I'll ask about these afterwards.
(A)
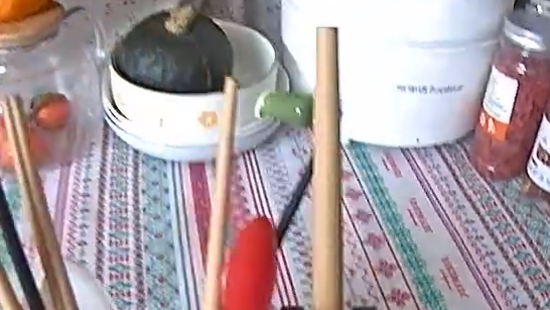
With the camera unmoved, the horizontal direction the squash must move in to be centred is right.
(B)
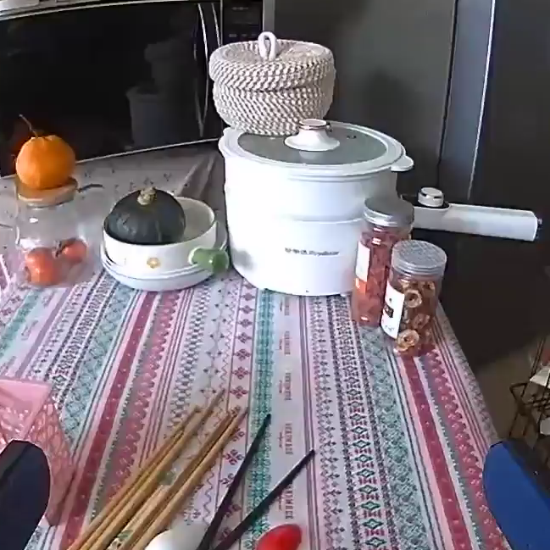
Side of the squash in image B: left.
